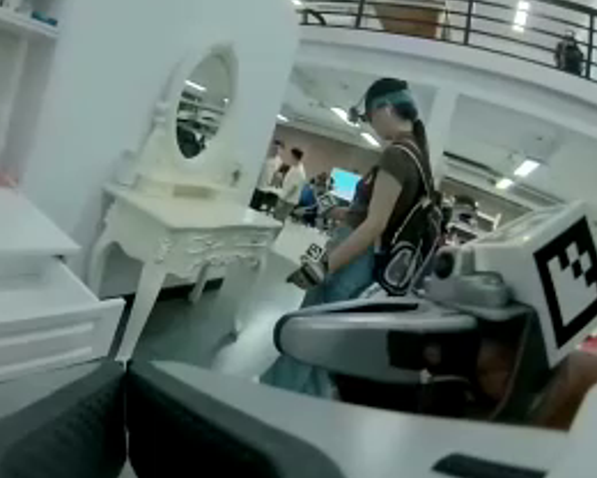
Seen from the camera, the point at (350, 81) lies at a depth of 15.9 ft.
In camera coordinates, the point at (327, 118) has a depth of 17.4 ft.
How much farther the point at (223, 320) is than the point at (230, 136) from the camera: 1.0 ft.
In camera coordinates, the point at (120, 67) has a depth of 3.9 ft.
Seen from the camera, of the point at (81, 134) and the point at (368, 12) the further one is the point at (368, 12).
